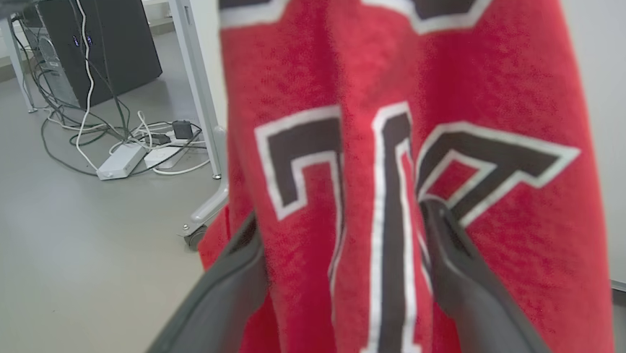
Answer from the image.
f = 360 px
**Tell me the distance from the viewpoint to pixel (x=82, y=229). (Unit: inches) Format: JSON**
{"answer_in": 37.9}

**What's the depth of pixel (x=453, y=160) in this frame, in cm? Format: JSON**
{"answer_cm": 9.2}

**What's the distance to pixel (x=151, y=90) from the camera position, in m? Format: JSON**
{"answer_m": 1.814}

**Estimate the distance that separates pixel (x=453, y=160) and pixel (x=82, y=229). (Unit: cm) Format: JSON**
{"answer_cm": 108.4}

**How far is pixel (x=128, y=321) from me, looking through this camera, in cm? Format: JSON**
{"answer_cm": 71.1}

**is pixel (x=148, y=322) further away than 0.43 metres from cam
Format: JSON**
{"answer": true}

